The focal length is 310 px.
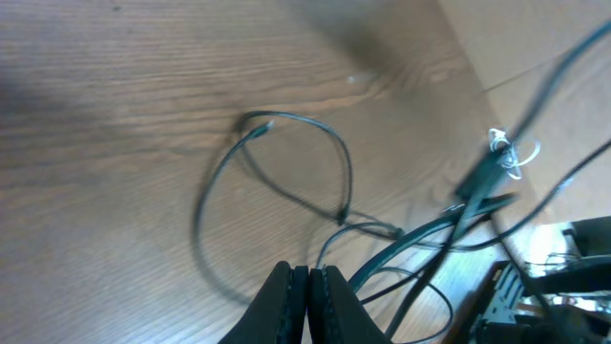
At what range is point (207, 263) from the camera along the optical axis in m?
0.294

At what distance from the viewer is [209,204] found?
313mm

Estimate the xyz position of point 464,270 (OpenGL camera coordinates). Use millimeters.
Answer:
(272, -171, -535)

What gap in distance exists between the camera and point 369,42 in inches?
23.19

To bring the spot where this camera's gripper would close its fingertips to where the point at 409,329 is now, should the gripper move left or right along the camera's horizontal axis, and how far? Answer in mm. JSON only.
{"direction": "right", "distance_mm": 138}

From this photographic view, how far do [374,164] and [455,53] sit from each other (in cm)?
54.8

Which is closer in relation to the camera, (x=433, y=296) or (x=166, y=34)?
(x=166, y=34)

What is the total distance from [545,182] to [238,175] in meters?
0.868

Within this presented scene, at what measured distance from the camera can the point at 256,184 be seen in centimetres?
35.1

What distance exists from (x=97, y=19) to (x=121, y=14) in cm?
2.5

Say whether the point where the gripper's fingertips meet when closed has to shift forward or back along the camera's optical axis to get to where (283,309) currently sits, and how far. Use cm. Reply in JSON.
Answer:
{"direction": "back", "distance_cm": 2.6}

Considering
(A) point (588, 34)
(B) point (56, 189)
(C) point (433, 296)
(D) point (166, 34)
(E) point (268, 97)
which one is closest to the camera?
(B) point (56, 189)

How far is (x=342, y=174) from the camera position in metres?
0.435

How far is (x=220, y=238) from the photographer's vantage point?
1.013 feet

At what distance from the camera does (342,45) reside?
1.746 ft

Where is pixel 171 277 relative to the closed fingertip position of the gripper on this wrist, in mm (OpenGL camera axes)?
(-120, -59, -178)

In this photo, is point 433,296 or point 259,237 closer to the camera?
point 259,237

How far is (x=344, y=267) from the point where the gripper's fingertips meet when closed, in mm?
307

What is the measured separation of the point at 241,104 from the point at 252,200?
0.118 m

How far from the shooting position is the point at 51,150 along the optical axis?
0.250 meters

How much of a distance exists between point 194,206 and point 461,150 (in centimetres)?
58.3

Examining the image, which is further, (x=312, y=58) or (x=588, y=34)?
(x=588, y=34)

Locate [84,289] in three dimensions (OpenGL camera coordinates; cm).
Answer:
(-17.2, -9.0, -23.6)

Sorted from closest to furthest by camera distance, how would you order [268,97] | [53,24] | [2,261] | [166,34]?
[2,261], [53,24], [166,34], [268,97]

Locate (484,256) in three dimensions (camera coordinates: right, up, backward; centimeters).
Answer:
(33.7, -16.0, -58.7)

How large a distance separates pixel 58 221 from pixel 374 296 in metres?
0.347

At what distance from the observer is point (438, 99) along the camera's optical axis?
680 mm
